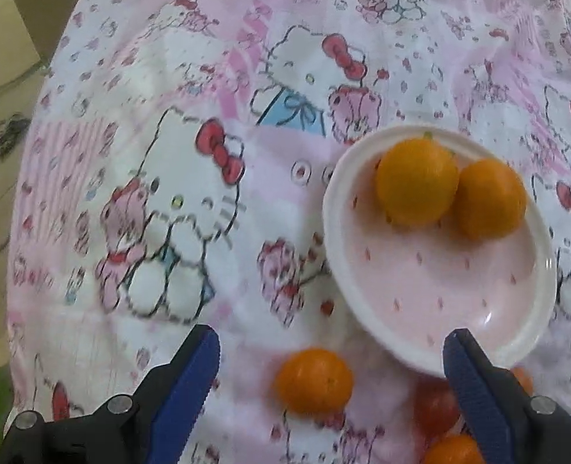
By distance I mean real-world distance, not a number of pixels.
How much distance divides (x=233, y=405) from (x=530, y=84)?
1.477 ft

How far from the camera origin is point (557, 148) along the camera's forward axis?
0.295m

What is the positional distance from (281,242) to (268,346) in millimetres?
66

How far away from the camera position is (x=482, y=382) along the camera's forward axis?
7.5 centimetres

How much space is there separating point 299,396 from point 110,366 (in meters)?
0.109

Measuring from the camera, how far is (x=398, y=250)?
9.68 inches

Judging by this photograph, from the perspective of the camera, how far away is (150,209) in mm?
207

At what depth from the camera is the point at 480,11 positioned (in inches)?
14.50

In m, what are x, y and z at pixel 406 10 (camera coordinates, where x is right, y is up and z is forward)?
(0.129, 0.255, 0.335)

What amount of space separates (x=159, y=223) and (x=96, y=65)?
184mm

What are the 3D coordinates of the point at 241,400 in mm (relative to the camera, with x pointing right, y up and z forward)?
(-27, -95, 187)

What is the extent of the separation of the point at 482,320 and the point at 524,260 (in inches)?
2.69

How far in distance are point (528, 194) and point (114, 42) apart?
39.7cm

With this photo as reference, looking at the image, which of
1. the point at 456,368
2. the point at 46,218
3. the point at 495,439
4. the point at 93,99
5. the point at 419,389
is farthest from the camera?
the point at 93,99

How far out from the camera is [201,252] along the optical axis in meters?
0.202

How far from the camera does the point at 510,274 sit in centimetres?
24.7

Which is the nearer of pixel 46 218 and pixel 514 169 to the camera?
pixel 46 218

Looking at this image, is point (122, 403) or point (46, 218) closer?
point (122, 403)

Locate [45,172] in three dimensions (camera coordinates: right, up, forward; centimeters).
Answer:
(-19.9, 4.8, 24.4)

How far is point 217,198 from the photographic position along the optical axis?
21.7cm

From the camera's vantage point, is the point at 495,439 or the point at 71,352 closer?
the point at 495,439

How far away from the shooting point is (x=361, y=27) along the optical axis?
32.2 centimetres

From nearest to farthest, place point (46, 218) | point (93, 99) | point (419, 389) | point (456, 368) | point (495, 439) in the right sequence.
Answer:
point (495, 439) → point (456, 368) → point (419, 389) → point (46, 218) → point (93, 99)
